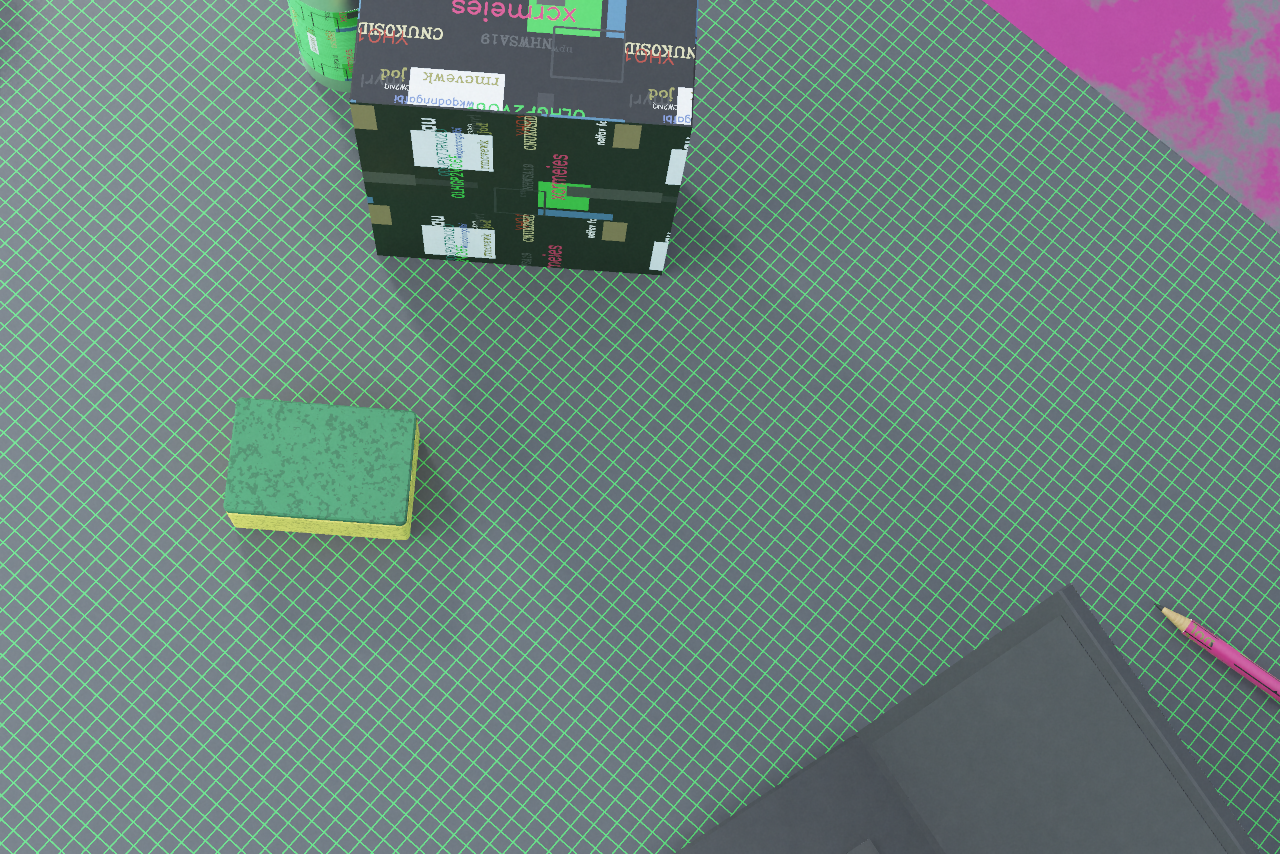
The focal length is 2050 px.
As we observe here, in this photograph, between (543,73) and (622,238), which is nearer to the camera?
(543,73)

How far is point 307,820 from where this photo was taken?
104.7 centimetres

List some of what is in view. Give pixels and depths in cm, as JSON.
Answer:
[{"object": "box", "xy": [525, 128], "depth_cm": 95.5}]

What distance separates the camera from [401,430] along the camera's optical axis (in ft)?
3.488

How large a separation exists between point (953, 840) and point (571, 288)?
0.360 metres

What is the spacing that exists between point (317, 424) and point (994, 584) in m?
0.370

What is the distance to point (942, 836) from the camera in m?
1.037

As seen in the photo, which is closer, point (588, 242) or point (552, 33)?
point (552, 33)

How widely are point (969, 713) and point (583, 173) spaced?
0.320 m

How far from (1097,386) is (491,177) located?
0.363 metres

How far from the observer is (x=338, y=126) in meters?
1.150

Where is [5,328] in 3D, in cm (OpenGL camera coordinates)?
(-34.3, 5.3, -110.7)

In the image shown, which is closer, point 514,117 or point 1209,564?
point 514,117

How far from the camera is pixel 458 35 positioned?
948 mm

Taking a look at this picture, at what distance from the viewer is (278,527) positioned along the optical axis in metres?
1.077

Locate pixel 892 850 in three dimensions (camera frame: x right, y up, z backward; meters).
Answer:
(0.129, -0.217, -1.049)

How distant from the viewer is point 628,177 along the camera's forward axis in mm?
1005

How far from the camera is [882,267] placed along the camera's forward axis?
1.147 m
